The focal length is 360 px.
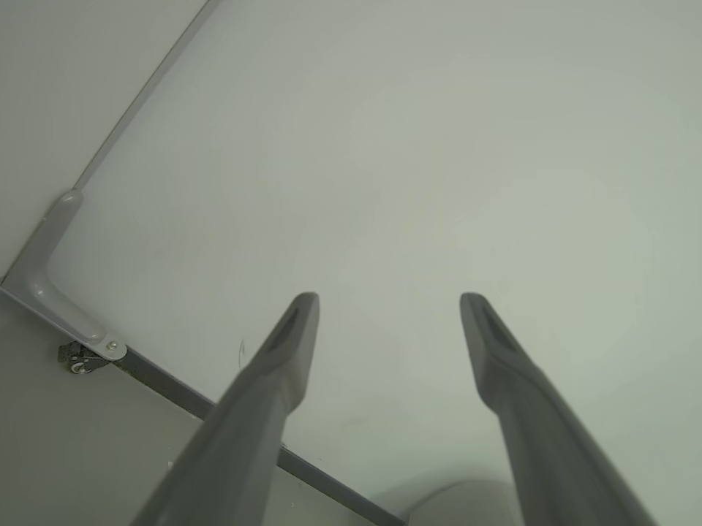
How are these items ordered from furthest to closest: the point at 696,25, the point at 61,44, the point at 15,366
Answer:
the point at 15,366 → the point at 696,25 → the point at 61,44

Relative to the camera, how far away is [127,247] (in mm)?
577

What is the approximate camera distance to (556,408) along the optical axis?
6.3 centimetres

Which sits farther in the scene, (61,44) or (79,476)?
(79,476)

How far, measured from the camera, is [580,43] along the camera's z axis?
1.429ft

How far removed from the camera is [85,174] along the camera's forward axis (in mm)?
512

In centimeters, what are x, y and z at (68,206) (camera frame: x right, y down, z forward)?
(-38.2, -7.7, 51.7)

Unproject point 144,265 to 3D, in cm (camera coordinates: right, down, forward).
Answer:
(-31.7, 0.4, 58.9)

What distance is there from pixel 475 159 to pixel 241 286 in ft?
1.36

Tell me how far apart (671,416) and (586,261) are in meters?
0.42

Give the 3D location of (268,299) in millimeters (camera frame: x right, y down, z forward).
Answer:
(-133, 59, 606)

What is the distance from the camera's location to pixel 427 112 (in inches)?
19.16

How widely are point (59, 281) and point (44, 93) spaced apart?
1.161ft

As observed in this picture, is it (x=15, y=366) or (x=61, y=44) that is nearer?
(x=61, y=44)

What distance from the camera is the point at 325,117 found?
500mm

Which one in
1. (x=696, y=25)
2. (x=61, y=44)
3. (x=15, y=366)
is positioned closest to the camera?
(x=61, y=44)

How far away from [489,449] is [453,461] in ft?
0.26

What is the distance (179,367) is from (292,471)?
12.16 inches

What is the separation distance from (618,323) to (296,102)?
64.5 cm

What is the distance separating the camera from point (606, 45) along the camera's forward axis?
1.418ft

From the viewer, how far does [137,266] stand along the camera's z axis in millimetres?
589

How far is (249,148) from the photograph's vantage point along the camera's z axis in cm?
52.0
